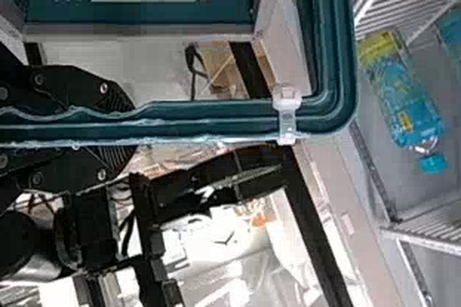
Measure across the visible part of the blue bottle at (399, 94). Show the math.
Real span ≈ 20.4 cm
Edges: (371, 36), (439, 173)
Span in the image = √((439 − 371)² + (173 − 36)²) = 153 px
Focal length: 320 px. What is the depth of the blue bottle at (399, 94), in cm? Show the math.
Depth = focal length × real span ÷ span in the image = 320 × 20.4 ÷ 153 = 42.7 cm
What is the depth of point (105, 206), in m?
0.380
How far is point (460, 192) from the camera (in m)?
0.562
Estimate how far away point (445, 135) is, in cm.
58.2
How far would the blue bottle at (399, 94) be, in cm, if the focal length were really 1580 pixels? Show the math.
Depth = focal length × real span ÷ span in the image = 1580 × 20.4 ÷ 153 = 210.7 cm
